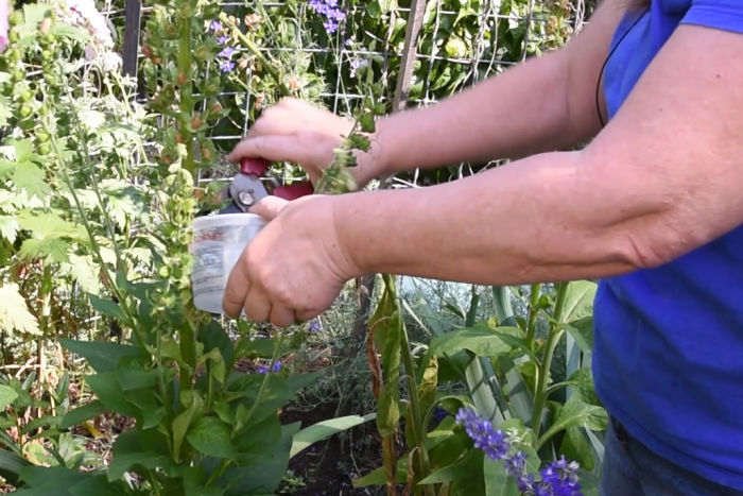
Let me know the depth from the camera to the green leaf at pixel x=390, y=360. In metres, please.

Approx. 1.54 metres

